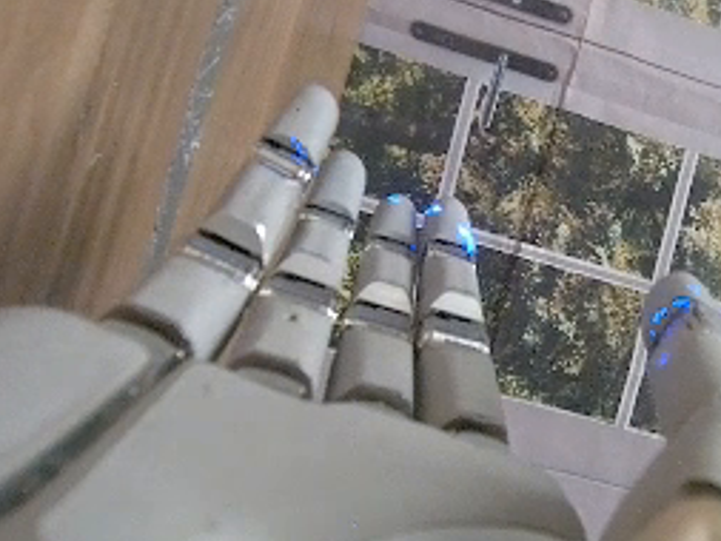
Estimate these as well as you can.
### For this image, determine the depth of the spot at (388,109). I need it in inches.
~20.6 inches

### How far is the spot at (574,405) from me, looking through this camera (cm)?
~52.3 centimeters

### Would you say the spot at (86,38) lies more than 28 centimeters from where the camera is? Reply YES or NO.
NO

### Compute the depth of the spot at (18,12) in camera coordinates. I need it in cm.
~16.7 centimeters

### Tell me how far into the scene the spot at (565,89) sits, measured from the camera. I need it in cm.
~50.4 centimeters

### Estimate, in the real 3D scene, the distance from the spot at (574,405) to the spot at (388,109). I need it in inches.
~10.9 inches

